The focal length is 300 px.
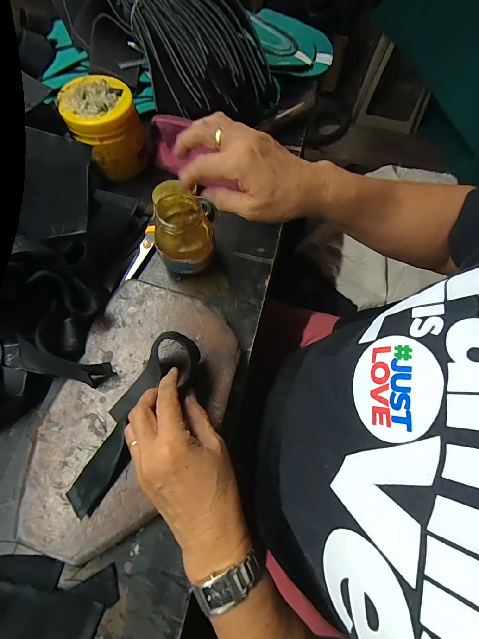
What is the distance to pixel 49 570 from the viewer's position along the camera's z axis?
27.0 centimetres

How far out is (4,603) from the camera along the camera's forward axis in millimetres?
258

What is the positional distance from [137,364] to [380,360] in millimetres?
240

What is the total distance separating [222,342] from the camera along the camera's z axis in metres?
0.334

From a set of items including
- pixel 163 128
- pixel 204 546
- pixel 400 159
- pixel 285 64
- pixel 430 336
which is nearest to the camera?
pixel 430 336

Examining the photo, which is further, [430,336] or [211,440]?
[211,440]

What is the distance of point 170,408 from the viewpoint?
9.92 inches

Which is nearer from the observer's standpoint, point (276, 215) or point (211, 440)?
point (211, 440)

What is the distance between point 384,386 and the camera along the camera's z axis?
0.678ft

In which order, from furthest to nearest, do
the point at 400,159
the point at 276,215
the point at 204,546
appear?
the point at 400,159
the point at 276,215
the point at 204,546

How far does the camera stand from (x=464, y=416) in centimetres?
16.1

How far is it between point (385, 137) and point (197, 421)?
174.2cm

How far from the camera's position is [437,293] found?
7.98 inches

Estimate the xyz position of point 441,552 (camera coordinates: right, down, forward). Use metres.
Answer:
(0.093, 0.108, 0.138)

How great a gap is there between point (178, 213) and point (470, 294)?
30.7 centimetres

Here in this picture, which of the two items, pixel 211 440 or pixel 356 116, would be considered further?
pixel 356 116

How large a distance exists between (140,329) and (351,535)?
0.270 m

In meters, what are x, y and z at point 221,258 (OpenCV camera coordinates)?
(-0.025, -0.083, 0.405)

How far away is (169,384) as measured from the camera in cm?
27.3

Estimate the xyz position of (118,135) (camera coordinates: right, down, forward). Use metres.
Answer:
(-0.159, -0.241, 0.392)

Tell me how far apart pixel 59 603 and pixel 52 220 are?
0.357m

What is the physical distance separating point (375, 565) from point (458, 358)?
123 mm

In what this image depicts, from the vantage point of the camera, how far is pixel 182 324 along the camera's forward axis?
1.132 ft
